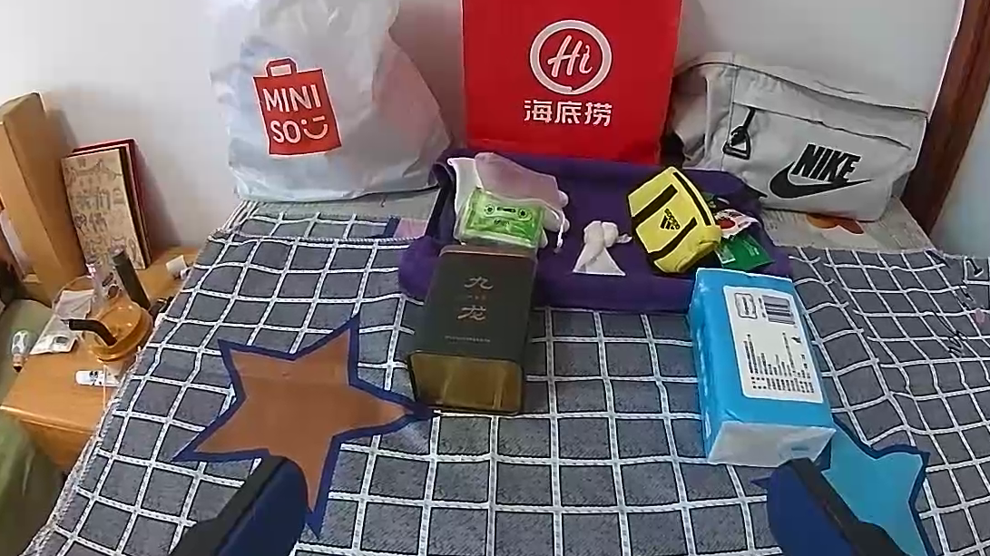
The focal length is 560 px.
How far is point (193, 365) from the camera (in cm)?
40.6
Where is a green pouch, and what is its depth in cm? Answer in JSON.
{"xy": [501, 219], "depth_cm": 50.5}
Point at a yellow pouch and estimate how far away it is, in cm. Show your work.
Location: (673, 219)
Edge pixels: (640, 245), (707, 200)
Size in pixels = √((707 - 640)² + (245 - 200)²) = 81 px
True size ≈ 8.0 cm
Distance = focal length · true size / size in pixels = 560 · 8.0 / 81 = 55.3 cm
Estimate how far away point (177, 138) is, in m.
0.70
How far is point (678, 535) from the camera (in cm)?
33.6
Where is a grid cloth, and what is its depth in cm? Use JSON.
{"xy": [591, 490], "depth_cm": 36.2}
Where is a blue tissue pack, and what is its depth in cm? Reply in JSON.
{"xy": [756, 365], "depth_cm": 37.7}
